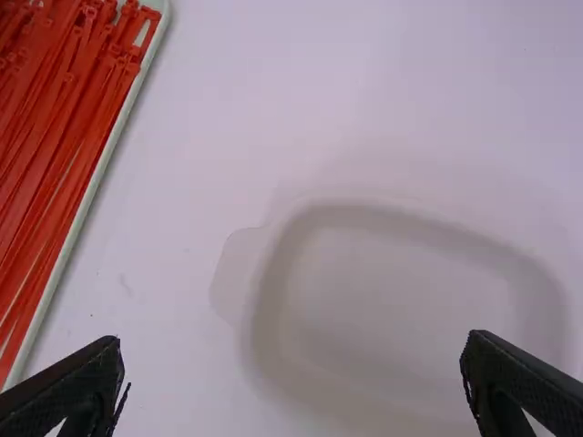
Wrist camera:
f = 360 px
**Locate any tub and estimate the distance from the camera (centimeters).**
(x=401, y=301), 24.9 centimetres

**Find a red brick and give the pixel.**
There isn't a red brick in this view.

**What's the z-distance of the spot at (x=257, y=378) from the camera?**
Estimated at 24.0 centimetres.

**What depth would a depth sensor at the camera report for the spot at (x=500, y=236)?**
About 25.3 centimetres.

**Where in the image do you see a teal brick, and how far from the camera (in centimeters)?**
I can't tell, because I don't see any teal brick.

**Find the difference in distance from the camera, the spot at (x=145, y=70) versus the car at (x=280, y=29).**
I can't see the car here.

